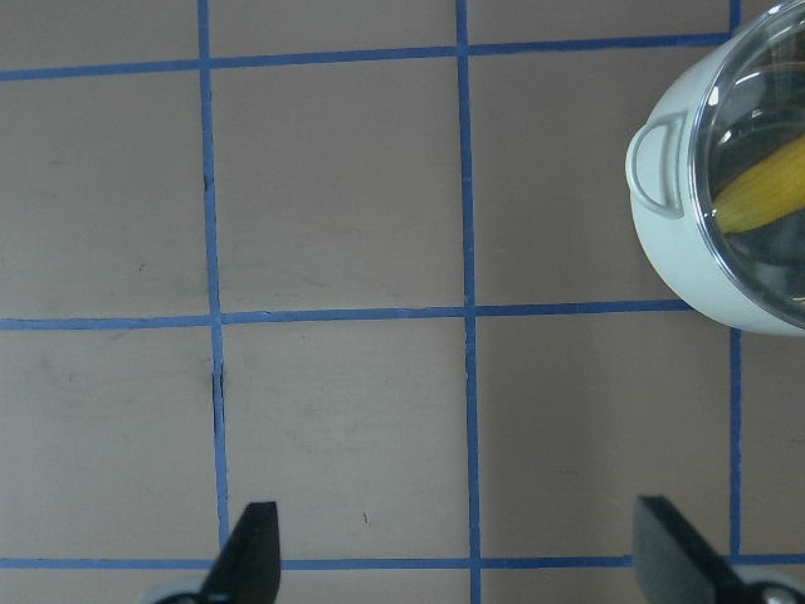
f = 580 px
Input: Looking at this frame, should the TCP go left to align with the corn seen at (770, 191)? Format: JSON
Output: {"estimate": false}
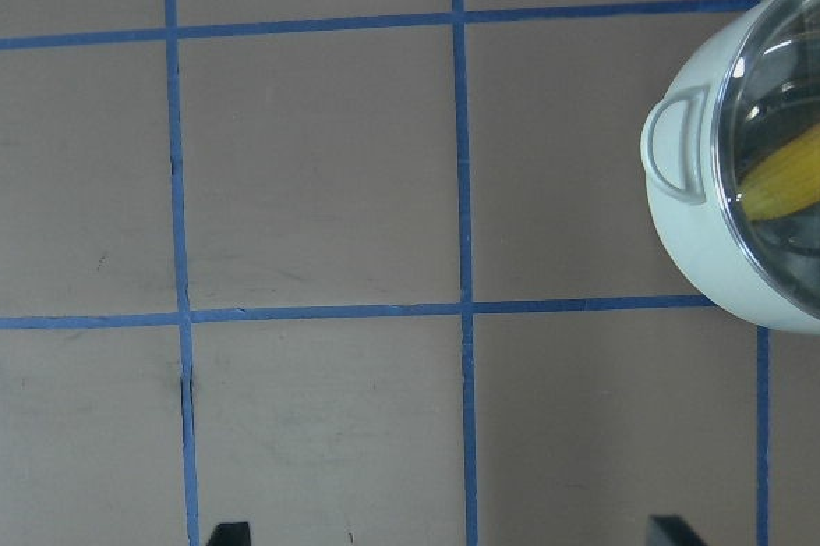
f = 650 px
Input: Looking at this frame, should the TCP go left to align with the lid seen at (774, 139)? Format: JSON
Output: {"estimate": false}
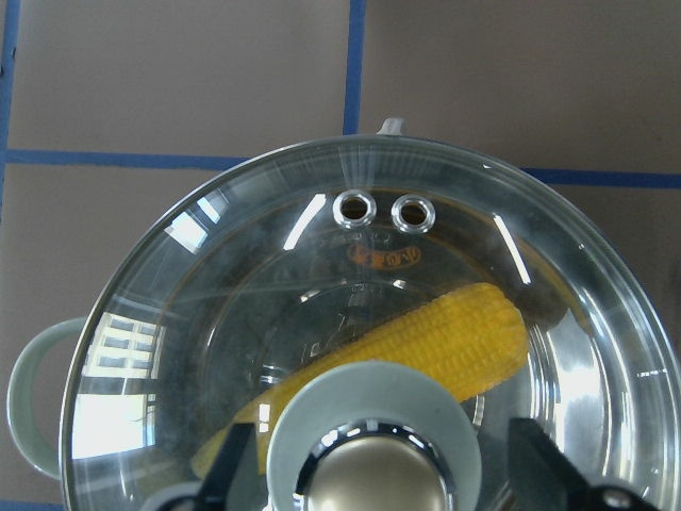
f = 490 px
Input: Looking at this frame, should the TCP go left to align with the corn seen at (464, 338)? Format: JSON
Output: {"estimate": false}
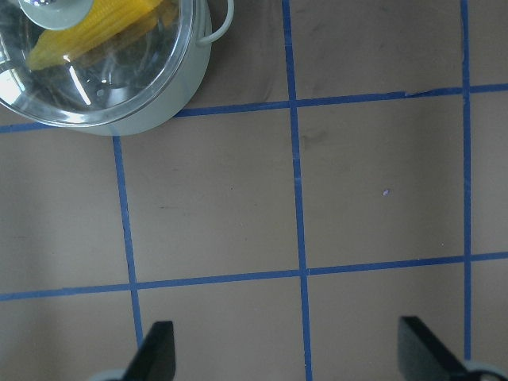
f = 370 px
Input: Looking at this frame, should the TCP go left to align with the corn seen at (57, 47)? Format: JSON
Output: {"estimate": true}
